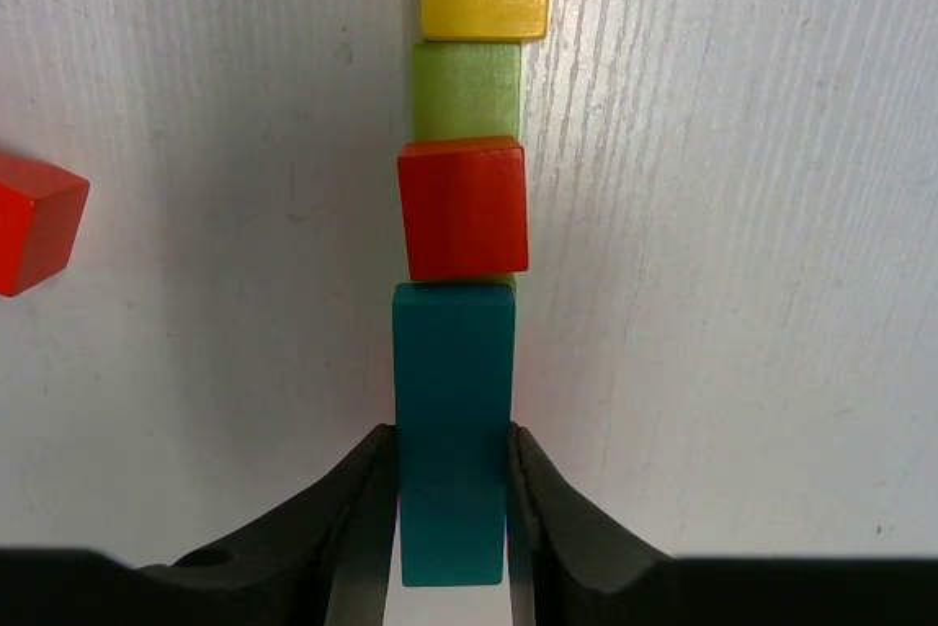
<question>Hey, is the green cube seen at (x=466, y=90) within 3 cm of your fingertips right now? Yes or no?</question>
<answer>no</answer>
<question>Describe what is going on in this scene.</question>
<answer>A black gripper is holding a teal block over a pale, streaky surface. A red, a light green and a yellow block are lined up beyond it. Another red block sits apart at the left edge.</answer>
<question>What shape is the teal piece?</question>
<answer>The teal piece is a long rectangular block.</answer>
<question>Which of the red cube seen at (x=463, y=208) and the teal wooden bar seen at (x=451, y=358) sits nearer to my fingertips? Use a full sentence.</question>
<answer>When the red cube seen at (x=463, y=208) and the teal wooden bar seen at (x=451, y=358) are compared by distance to the fingertips, the closer is the teal wooden bar.</answer>
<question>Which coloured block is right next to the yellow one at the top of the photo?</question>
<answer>The light green block</answer>
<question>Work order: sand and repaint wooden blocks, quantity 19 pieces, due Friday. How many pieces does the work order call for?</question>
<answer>The work order calls for 19 pieces.</answer>
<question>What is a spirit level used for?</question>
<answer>A spirit level is used to check whether a surface is perfectly horizontal or vertical.</answer>
